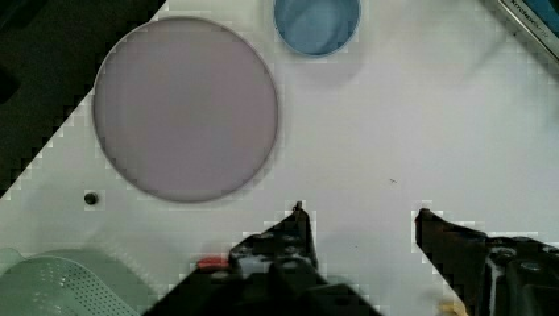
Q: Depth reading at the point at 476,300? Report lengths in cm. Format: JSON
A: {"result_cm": 13.1}
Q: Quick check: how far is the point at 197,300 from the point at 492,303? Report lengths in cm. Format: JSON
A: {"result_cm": 8.8}
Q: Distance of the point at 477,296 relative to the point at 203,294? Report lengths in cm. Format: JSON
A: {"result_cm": 8.9}
